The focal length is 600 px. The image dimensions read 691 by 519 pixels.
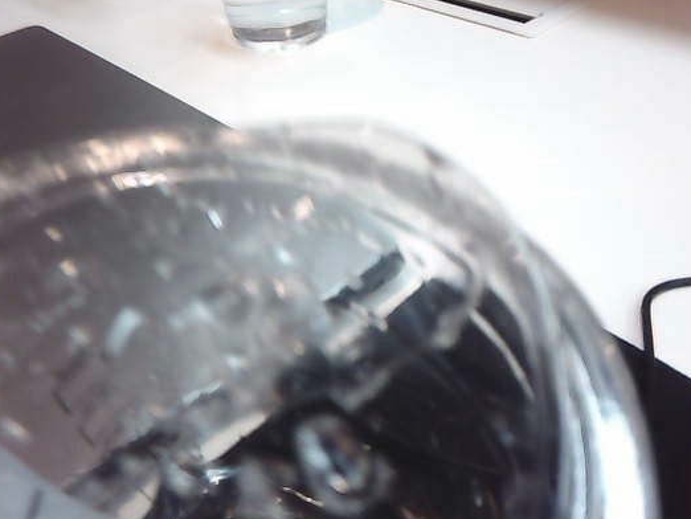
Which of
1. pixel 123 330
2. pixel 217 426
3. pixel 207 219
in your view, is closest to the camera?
pixel 217 426

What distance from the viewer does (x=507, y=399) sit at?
178 mm

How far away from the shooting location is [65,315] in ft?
0.660

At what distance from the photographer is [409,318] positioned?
0.666ft

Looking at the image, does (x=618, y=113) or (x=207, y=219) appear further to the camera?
(x=618, y=113)

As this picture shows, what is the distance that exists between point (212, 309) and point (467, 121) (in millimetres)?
177

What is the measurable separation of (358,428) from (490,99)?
21.6 cm

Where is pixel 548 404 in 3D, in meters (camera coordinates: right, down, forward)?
(0.059, 0.042, 0.177)

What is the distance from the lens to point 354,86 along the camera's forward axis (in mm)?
347

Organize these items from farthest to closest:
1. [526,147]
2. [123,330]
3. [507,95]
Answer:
1. [507,95]
2. [526,147]
3. [123,330]

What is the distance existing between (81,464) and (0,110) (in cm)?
22.2

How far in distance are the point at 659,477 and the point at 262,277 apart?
0.434 feet

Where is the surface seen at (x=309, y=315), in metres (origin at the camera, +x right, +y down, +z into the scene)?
(-0.012, 0.019, 0.198)

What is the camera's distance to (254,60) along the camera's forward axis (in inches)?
15.04

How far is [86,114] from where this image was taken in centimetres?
29.9

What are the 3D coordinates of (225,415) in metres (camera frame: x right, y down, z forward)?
(-0.035, 0.045, 0.173)

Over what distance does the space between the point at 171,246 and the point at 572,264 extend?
149 millimetres

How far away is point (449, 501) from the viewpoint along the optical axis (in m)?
0.156

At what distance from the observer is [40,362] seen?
0.188 m

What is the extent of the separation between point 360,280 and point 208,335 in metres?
0.055

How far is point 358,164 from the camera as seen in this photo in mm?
284

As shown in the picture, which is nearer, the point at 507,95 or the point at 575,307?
the point at 575,307

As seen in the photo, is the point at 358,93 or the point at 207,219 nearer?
the point at 207,219
